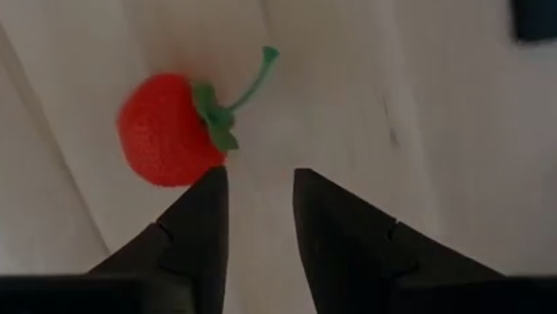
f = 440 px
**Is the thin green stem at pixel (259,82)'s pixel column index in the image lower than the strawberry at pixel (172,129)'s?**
no

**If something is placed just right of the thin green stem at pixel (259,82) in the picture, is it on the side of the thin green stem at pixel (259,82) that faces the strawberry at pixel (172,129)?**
no

